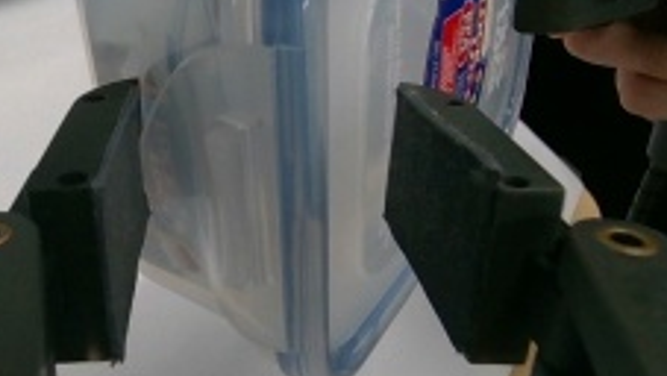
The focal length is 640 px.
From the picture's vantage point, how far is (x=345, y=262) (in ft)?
0.447

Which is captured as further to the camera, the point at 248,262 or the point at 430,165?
the point at 248,262

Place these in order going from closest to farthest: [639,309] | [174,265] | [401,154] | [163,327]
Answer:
[639,309] → [401,154] → [174,265] → [163,327]

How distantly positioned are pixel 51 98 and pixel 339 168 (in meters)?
0.180

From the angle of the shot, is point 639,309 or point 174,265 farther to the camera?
point 174,265

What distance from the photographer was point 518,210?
3.26 inches

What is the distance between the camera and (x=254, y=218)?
0.112 metres

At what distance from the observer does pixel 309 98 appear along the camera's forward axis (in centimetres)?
9.8

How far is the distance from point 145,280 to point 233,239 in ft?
0.409

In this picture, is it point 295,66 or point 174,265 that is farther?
point 174,265

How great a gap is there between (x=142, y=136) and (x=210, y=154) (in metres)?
0.022

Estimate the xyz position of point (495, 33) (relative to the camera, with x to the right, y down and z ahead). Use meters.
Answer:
(0.044, -0.044, 0.187)

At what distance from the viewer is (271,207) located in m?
0.107

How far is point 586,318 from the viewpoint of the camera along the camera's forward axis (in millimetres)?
73

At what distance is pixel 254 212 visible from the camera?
0.364 feet

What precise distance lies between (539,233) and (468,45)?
9.9cm

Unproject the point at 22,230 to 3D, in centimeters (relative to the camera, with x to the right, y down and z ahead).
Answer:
(-3.7, 0.5, 7.2)

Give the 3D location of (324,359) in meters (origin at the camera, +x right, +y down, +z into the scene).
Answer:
(-0.002, 0.035, 0.134)

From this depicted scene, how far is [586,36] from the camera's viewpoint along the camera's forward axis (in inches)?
9.40

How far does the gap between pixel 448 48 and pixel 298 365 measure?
0.274ft

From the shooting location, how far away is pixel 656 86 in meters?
0.241

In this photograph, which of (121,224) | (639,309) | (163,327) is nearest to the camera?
(639,309)

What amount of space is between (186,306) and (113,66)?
133mm
